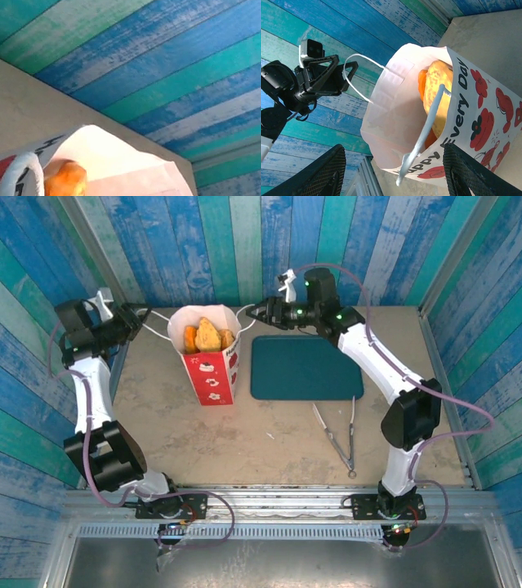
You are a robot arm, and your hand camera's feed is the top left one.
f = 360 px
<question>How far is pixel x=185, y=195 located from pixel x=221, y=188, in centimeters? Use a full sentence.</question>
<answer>The distance separating pixel x=185, y=195 and pixel x=221, y=188 is roughly 79.8 cm.</answer>
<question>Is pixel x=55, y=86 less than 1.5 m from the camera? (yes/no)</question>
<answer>yes</answer>
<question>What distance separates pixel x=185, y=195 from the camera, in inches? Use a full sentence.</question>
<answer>The distance from the camera to pixel x=185, y=195 is 12.1 in.</answer>
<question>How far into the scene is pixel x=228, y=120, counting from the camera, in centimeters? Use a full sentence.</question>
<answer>The distance from the camera to pixel x=228, y=120 is 92.4 cm.</answer>
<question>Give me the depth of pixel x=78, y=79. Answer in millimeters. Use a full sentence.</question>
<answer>Pixel x=78, y=79 sits 672 mm from the camera.</answer>
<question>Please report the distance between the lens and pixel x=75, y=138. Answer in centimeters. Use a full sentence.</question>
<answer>In camera coordinates, pixel x=75, y=138 has a depth of 22.4 cm.</answer>
